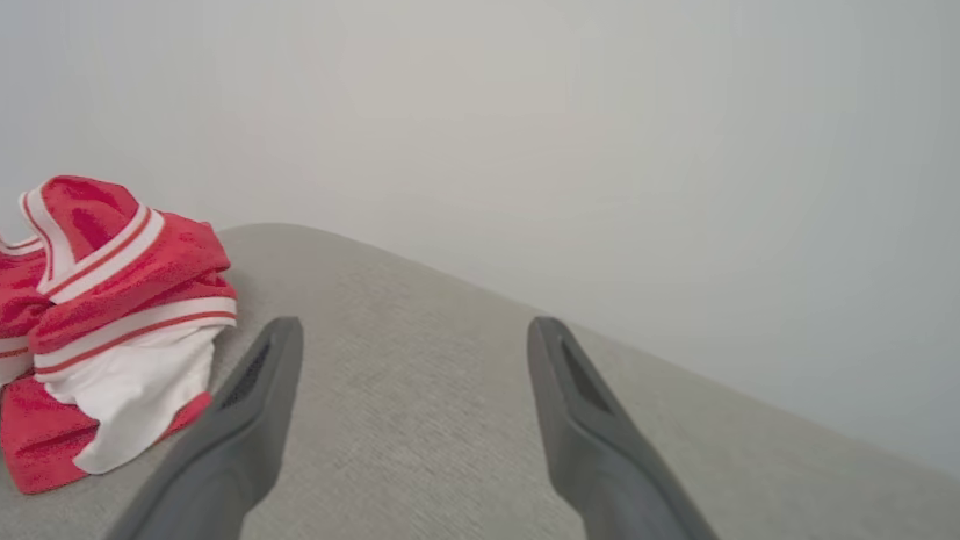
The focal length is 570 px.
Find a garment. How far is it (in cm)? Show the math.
Location: (86, 326)
Opposite edges: (24, 493), (138, 198)
Apparent span = sqrt((138 - 24)**2 + (493 - 198)**2) = 316 px
Physical span ~ 16.4 cm
Depth = focal length * physical span / apparent span = 570 * 16.4 / 316 = 29.6 cm
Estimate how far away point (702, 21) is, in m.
0.419
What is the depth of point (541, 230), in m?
0.548
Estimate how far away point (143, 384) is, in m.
0.292
